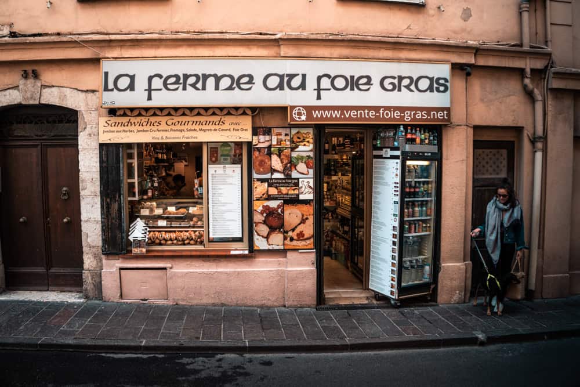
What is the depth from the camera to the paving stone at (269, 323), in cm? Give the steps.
Edges: (260, 324), (280, 324)
Physical size across the view ≈ 30.7 cm
Apparent size = 280 − 260 = 20 px
Focal length ≈ 410 px
Depth = focal length × physical size / apparent size = 410 × 30.7 / 20 = 629.4 cm
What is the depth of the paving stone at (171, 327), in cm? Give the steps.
Edges: (161, 327), (183, 328)
Physical size across the view ≈ 31.8 cm
Apparent size = √((183 − 161)² + (328 − 327)²) = 22 px
Depth = focal length × physical size / apparent size = 410 × 31.8 / 22 = 592.6 cm
